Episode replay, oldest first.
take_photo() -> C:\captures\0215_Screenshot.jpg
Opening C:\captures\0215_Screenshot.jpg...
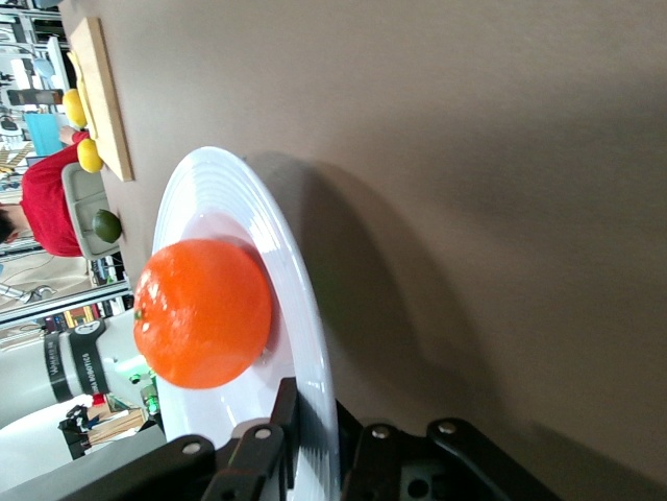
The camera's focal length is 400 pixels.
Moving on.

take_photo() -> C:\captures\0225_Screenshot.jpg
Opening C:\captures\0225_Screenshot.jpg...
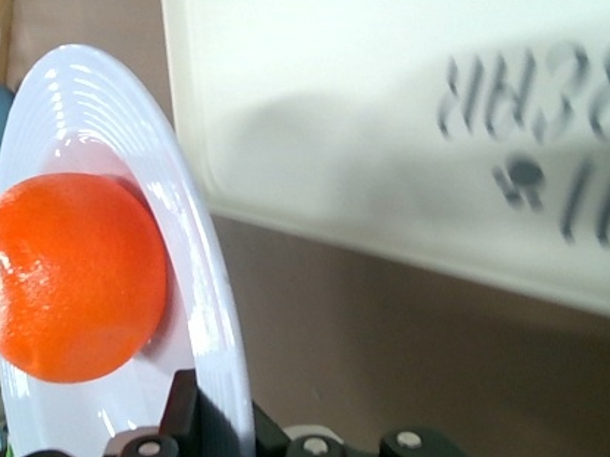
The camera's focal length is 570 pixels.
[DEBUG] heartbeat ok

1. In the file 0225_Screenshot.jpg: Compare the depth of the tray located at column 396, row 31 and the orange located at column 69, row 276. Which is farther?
The tray is further away.
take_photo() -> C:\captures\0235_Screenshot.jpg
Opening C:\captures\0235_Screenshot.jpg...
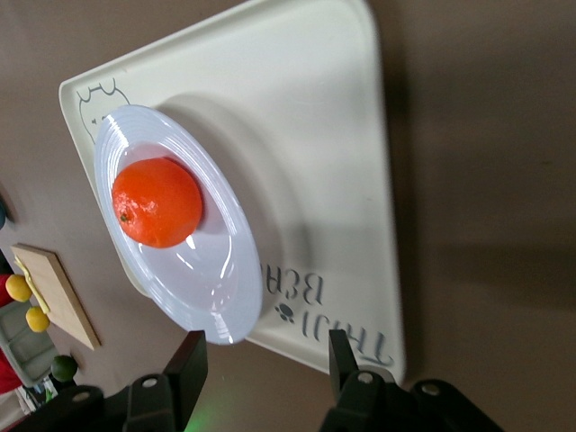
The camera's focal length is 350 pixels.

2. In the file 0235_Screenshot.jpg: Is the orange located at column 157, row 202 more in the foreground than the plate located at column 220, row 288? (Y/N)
Y
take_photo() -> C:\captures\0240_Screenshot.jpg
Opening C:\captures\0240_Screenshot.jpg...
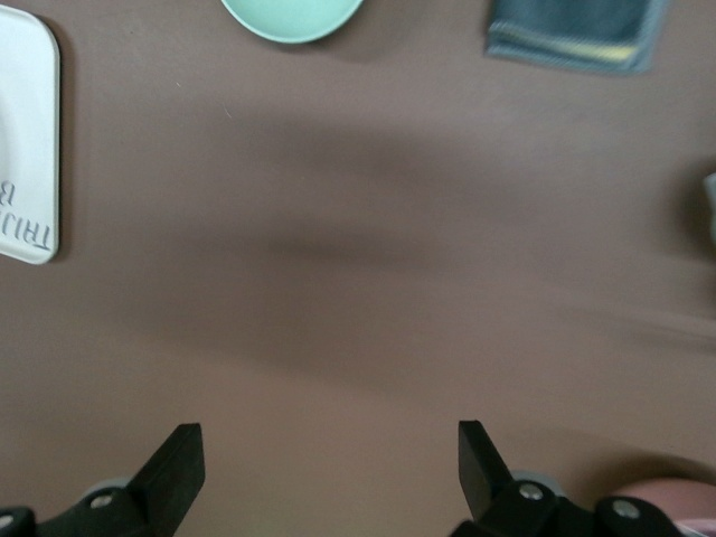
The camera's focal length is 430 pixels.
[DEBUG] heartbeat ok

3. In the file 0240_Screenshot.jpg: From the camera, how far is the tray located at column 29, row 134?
0.463 m from the camera.
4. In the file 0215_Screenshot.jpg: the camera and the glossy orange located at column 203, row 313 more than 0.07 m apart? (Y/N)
Y
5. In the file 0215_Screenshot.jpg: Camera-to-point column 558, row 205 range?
Maybe 0.100 m.
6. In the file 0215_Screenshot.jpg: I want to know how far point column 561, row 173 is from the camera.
0.097 m or so.
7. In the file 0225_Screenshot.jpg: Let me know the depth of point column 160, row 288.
Somewhere near 0.194 m.
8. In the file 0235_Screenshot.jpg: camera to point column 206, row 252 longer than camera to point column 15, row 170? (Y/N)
N
